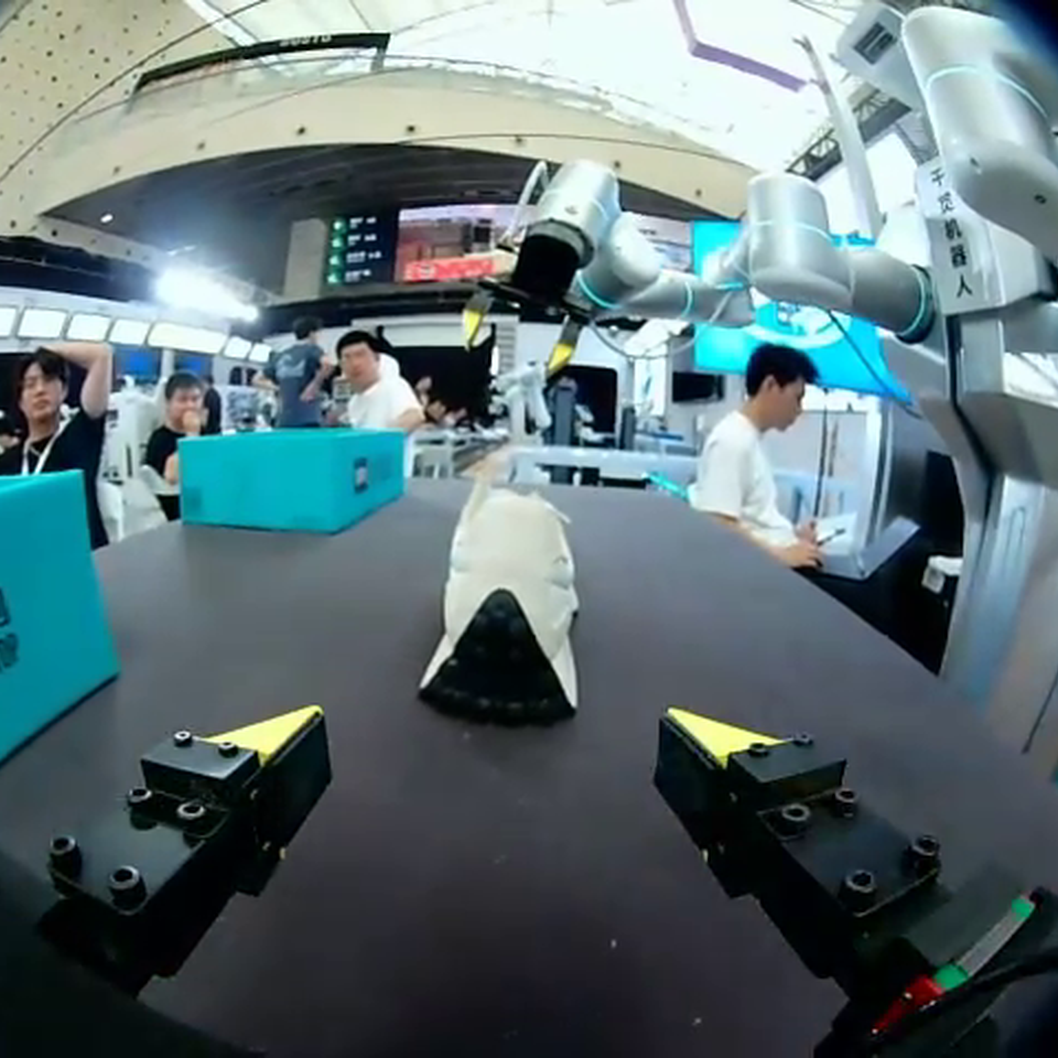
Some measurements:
Prompt: Compute the real length of the white sneaker at pixel (503, 598). (Unit: cm)
Response: approx. 12.7 cm

Prompt: The white sneaker at pixel (503, 598): how wide, in cm?
Response: approx. 7.6 cm

Prompt: Find the depth of the white sneaker at pixel (503, 598). (Unit: cm)
Response: approx. 23.1 cm

